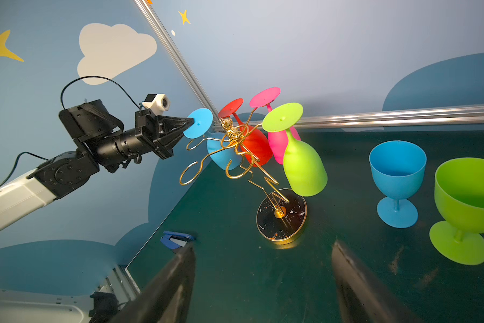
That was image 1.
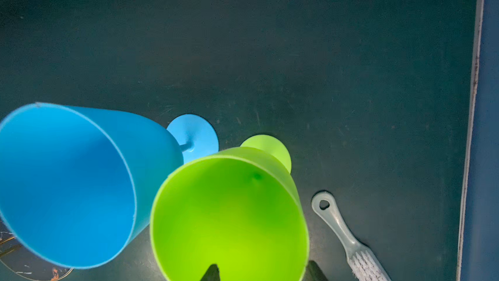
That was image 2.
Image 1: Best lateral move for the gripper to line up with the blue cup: right.
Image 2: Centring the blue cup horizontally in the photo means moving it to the right.
